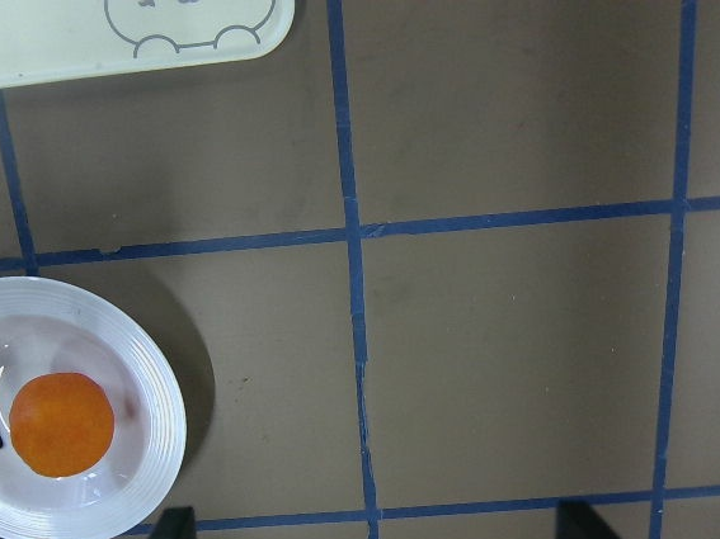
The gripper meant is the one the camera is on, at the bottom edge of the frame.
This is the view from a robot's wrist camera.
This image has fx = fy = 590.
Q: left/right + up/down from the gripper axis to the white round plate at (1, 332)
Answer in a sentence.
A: Correction is 25.8 cm left and 1.1 cm up.
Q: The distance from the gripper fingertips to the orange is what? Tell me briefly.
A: 33.8 cm.
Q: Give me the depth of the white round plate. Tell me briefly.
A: Roughly 44.0 cm.
